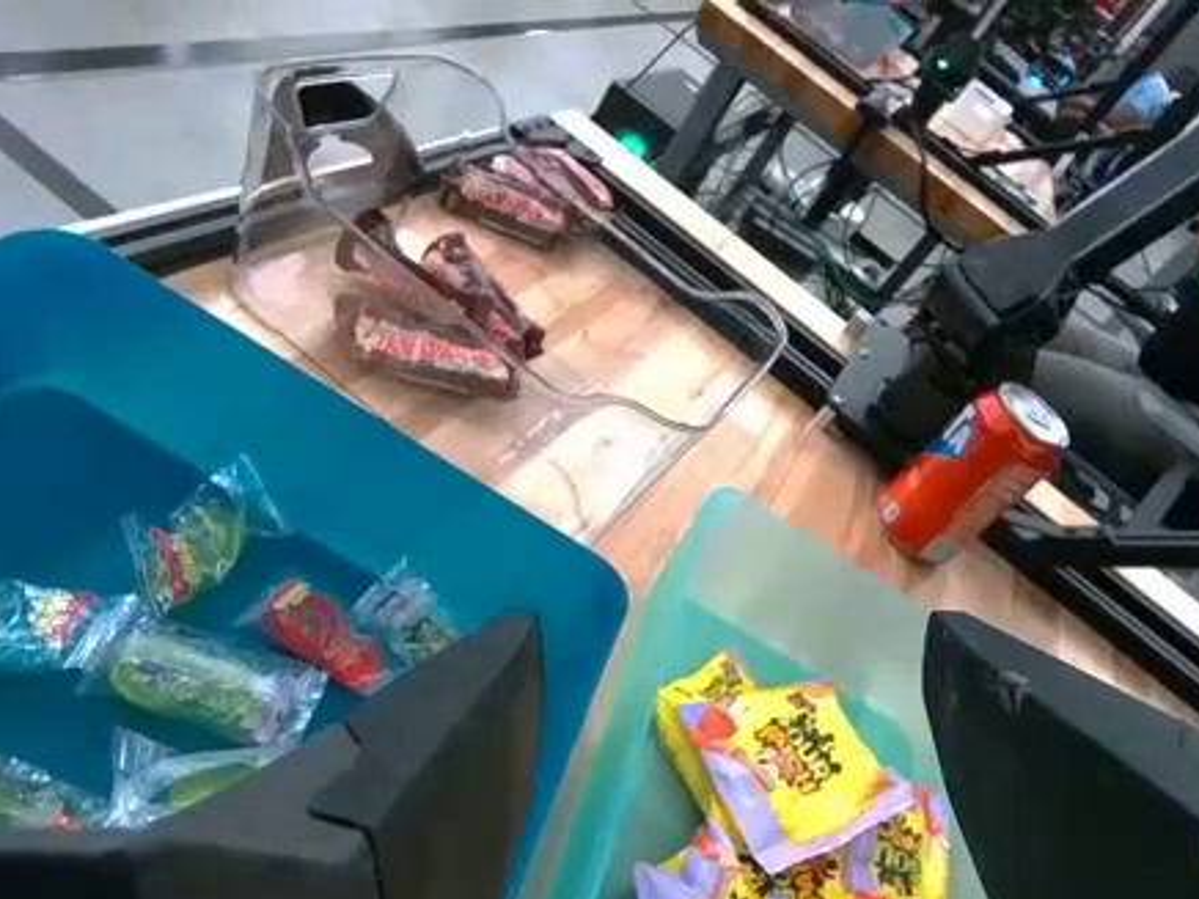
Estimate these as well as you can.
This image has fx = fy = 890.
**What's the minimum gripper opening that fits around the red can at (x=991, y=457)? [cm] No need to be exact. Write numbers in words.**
six centimetres

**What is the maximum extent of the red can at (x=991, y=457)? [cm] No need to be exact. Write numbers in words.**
thirteen centimetres

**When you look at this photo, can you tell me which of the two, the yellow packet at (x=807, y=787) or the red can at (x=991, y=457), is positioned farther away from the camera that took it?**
the red can

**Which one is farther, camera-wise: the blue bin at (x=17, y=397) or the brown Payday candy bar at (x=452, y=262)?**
the brown Payday candy bar

